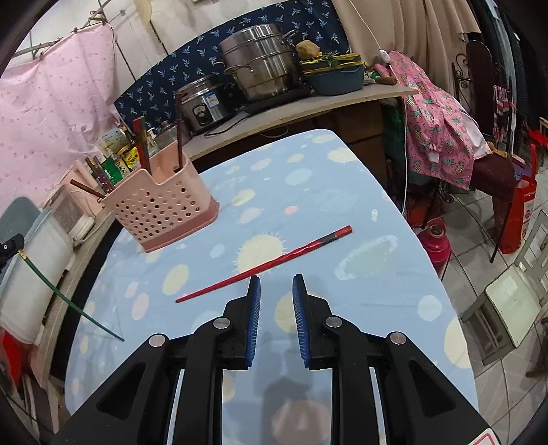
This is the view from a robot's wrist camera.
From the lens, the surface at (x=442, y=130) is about 543 millimeters away.
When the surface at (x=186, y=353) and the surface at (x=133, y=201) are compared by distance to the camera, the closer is the surface at (x=186, y=353).
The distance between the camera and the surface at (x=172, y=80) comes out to 891 millimeters.
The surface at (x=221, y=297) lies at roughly 234 millimeters from the camera.
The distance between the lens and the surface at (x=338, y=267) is 205 millimeters.
